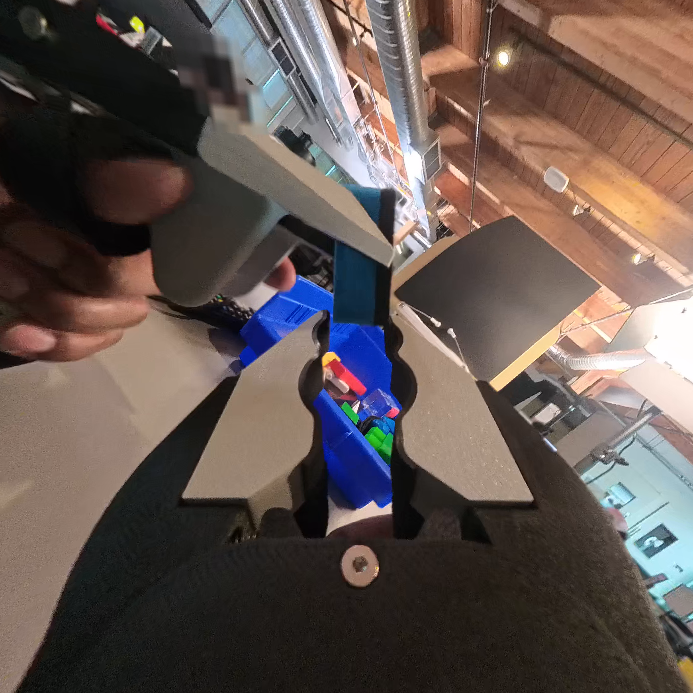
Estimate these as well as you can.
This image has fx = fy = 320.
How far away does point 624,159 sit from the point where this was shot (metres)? approximately 2.84 meters
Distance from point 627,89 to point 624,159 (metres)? approximately 0.66 meters
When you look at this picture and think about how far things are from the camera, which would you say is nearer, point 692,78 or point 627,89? point 692,78
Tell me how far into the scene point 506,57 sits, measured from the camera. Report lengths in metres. approximately 2.72 meters
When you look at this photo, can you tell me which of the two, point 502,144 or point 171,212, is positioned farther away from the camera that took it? point 502,144
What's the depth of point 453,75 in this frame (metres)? approximately 3.49 meters
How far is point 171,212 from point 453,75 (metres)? approximately 4.66 meters
